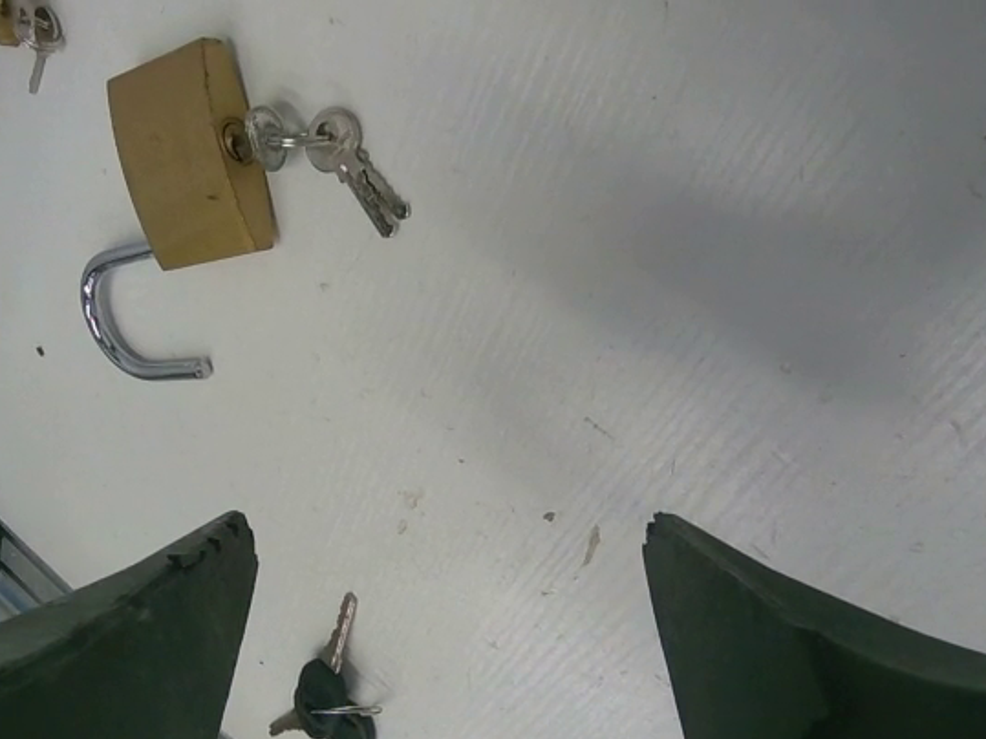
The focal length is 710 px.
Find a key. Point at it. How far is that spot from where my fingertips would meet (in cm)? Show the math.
Where the fingertips would meet: pixel (451, 528), depth: about 14.9 cm
Key: pixel (339, 156), depth: about 22.3 cm
Forward = object depth - fingertip depth = 22.3 - 14.9 = 7.4 cm
Right of the fingertips: about -3.6 cm
Down from the fingertips: about -10.8 cm
Total distance = sqrt(forward^2 + right^2 + down^2) = sqrt(7.4^2 + (-3.6)^2 + (-10.8)^2) = 13.6 cm
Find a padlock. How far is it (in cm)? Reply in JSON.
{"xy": [202, 200], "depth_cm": 23.8}
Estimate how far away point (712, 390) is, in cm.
19.5
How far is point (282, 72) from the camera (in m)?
0.226
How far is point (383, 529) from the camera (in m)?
0.271
